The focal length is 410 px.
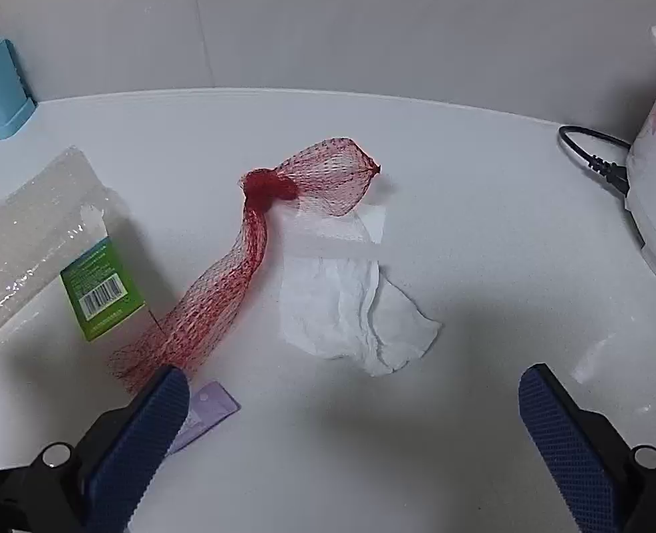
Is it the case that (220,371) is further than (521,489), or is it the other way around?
(220,371)

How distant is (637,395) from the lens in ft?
0.751

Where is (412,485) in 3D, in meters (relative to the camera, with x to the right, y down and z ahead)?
(0.048, 0.130, 0.216)

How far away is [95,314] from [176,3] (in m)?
0.335

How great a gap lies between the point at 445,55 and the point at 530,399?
369 mm

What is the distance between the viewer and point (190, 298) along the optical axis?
0.269m

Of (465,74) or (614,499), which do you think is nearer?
(614,499)

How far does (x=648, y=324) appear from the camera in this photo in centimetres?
25.9

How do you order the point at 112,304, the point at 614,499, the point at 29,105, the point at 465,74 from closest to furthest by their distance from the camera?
1. the point at 614,499
2. the point at 112,304
3. the point at 465,74
4. the point at 29,105

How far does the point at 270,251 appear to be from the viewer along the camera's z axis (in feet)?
1.035

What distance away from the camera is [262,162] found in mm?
372

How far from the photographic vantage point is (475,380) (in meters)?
0.251

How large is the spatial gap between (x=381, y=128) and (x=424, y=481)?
319 mm

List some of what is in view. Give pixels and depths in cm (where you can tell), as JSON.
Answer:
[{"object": "net bag", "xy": [241, 256]}, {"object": "tissue", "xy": [355, 316], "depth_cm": 26.7}, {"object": "purple wrapper", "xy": [208, 416], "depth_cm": 24.1}]

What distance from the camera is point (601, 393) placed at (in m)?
0.235

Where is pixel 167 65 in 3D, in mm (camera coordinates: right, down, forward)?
(-198, -239, 428)

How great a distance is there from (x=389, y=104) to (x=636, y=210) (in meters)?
0.274

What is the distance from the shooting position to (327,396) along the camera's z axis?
0.823 ft
